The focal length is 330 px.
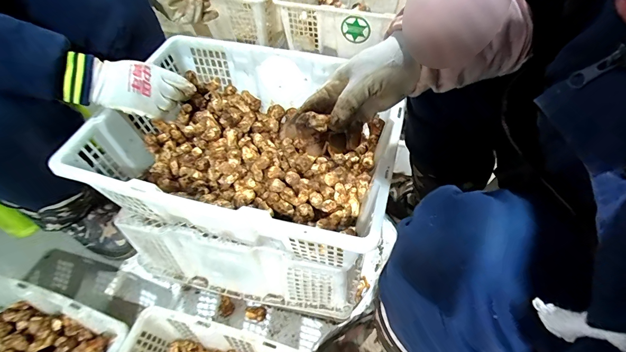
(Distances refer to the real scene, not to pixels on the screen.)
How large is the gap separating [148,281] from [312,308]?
392 millimetres

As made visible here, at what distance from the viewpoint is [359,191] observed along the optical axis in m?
0.552

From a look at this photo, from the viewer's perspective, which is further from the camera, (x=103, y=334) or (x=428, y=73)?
(x=103, y=334)

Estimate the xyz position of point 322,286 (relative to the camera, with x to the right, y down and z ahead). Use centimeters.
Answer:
(1.8, 19.9, 58.6)

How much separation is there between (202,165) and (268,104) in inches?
7.70

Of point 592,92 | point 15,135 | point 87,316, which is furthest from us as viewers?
point 87,316

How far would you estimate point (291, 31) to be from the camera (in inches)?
37.18

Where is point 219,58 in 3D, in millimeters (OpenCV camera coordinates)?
(-188, -237, 655)

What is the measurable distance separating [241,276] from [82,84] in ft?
1.359

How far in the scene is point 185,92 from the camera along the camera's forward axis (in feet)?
1.891

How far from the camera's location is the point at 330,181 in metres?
0.574

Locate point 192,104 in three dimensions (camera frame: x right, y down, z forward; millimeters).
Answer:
(-250, -149, 675)

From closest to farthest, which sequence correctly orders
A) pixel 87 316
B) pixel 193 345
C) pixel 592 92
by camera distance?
pixel 592 92 < pixel 87 316 < pixel 193 345

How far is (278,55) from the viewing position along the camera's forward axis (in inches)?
24.36

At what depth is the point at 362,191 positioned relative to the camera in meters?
0.548

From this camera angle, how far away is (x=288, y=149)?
0.589 m

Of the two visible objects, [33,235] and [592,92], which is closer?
[592,92]

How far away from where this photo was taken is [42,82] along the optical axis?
0.465 meters

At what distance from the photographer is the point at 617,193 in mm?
125

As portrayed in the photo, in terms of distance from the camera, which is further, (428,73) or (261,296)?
(261,296)

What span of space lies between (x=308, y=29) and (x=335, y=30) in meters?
0.081

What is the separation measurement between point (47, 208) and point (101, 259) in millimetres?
192

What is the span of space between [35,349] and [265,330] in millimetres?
409
